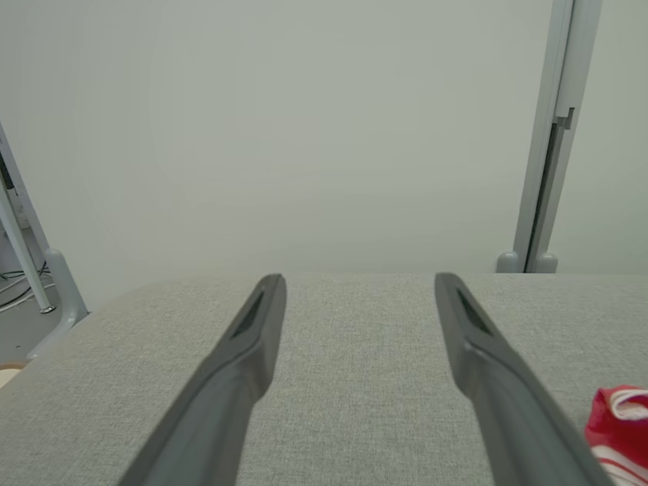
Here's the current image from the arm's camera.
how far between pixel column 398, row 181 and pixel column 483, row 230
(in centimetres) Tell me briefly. Best guess: 19.1 cm.
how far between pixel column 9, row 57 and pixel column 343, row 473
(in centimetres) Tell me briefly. Best guess: 88.8 cm.
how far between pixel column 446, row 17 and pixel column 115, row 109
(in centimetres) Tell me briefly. Best guess: 59.3 cm.
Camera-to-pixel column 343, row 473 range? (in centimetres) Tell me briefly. Close to 19.8 cm.
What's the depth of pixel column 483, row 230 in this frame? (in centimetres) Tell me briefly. Looks like 68.6 cm.
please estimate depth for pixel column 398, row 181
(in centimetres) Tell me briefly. Approximately 67.8 cm.
